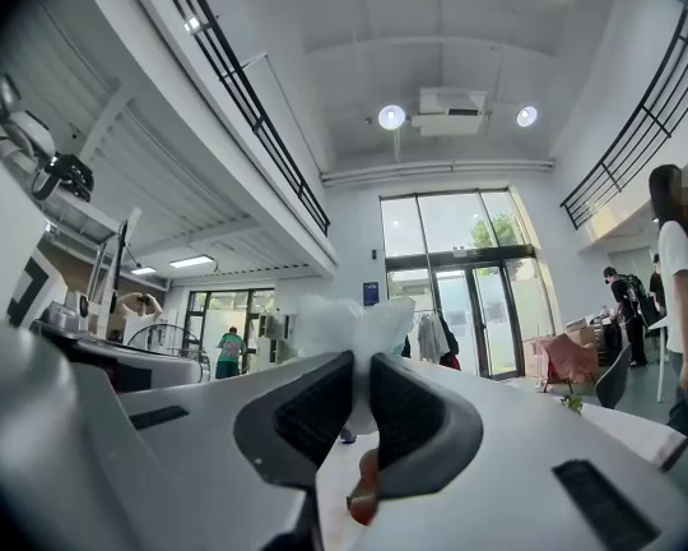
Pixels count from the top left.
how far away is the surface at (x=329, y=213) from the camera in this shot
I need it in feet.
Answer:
Around 15.0 feet
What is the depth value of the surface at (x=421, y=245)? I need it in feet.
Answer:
Around 13.1 feet
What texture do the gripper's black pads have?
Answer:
Fine ridges
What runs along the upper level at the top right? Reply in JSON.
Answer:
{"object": "black metal railing"}
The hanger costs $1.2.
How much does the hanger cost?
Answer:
The hanger costs $1.2.
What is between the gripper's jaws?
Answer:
A translucent, whitish plastic bag
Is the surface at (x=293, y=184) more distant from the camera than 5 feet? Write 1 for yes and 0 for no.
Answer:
1
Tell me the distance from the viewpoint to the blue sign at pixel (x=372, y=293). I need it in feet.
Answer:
Around 12.2 feet
